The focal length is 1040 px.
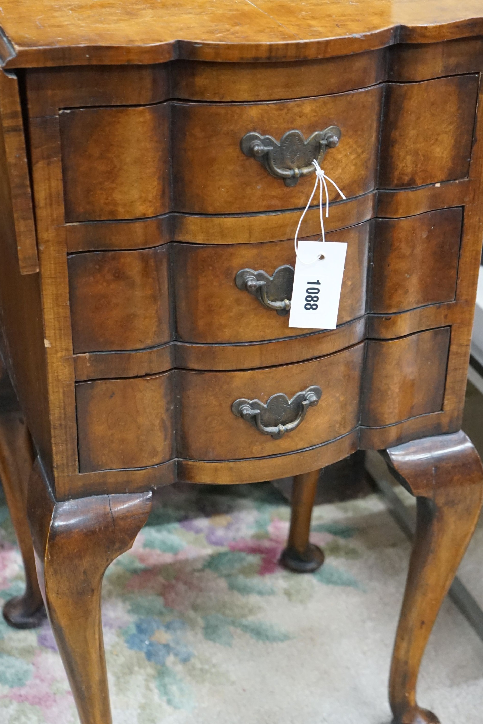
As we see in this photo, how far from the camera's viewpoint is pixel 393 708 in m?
1.28

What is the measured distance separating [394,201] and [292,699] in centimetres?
71

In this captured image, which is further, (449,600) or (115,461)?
(449,600)

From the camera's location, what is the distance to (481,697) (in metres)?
1.35

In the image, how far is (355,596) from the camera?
4.97 ft

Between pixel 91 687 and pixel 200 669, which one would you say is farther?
pixel 200 669

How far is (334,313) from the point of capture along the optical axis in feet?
3.12

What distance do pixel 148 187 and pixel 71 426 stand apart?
23cm

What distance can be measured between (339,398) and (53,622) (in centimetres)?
36

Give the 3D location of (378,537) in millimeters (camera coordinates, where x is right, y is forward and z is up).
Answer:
(216, 1637, -278)

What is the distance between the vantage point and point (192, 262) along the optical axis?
35.8 inches

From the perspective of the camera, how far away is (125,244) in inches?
34.8

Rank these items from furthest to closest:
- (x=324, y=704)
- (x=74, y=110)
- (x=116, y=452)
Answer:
(x=324, y=704) → (x=116, y=452) → (x=74, y=110)

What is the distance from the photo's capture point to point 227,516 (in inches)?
66.4

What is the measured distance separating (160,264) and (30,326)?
16 cm

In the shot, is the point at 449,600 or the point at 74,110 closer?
the point at 74,110

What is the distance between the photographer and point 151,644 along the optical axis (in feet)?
4.70

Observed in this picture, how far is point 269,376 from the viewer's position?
0.98 m

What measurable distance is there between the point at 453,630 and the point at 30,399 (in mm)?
734

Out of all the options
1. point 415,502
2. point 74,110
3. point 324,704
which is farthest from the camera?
point 415,502

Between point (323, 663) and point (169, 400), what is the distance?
0.60m

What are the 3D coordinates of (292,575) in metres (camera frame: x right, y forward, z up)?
(0.08, 1.56, -0.32)

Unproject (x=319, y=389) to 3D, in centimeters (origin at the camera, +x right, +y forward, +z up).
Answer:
(7, 100, -3)
